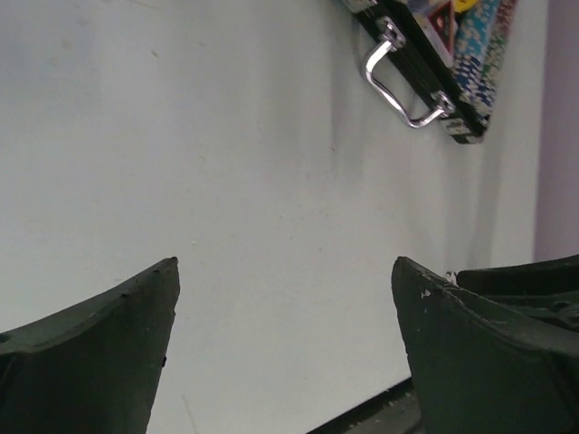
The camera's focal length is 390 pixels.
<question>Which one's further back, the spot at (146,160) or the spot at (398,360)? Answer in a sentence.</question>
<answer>The spot at (398,360) is more distant.</answer>
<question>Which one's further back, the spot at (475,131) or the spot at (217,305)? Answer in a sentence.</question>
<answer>The spot at (475,131) is more distant.</answer>
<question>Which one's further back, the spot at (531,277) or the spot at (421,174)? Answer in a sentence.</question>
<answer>The spot at (421,174) is more distant.</answer>
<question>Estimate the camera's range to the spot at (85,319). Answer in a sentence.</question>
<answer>The depth is 8.8cm.</answer>
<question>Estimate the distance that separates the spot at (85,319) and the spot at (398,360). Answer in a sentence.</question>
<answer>That's roughly 39.7cm.</answer>
